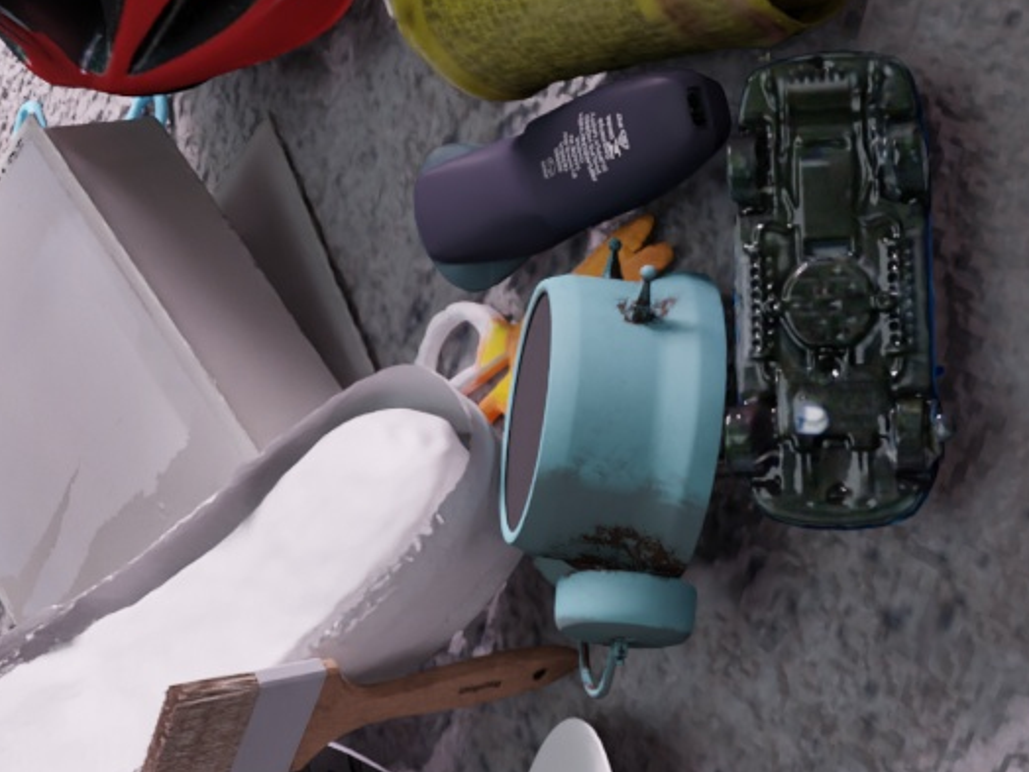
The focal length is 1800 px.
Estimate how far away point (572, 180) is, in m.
0.492
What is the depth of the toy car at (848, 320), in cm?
45.6
